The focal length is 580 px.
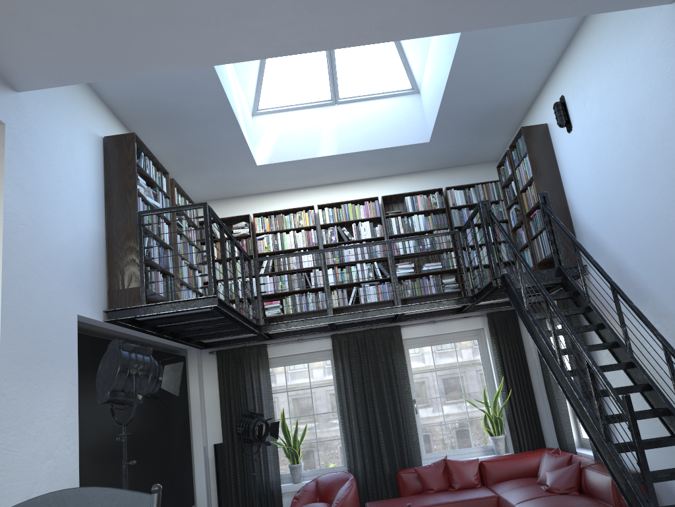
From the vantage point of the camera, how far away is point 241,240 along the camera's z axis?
26.3 feet

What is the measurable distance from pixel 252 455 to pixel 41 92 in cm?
463

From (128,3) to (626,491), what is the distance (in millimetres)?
4270

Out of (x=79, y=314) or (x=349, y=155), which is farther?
(x=349, y=155)

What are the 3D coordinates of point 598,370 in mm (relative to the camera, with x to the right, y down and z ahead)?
(1771, 947, 3958)

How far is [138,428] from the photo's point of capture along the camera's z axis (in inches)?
220

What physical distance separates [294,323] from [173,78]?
319 cm

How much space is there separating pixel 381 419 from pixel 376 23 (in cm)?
531

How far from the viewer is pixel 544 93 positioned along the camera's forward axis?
6.41 m

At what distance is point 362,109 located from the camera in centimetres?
762

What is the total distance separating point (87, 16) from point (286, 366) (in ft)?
18.3

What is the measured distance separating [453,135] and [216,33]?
4.36 m

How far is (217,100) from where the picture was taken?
5.77 metres

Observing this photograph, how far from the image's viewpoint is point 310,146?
751 centimetres

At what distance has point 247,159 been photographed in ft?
23.7

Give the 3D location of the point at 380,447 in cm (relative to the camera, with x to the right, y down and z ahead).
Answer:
(54, 274, 736)

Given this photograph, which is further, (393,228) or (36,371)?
(393,228)

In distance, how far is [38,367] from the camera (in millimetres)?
3737

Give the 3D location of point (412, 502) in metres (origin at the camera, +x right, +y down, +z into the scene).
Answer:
(0.83, 2.99, 6.42)

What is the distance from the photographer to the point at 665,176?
4.34m

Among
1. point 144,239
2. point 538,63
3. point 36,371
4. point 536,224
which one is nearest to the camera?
point 36,371

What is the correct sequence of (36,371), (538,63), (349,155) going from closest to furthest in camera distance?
(36,371) → (538,63) → (349,155)

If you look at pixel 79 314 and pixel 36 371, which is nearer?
pixel 36 371
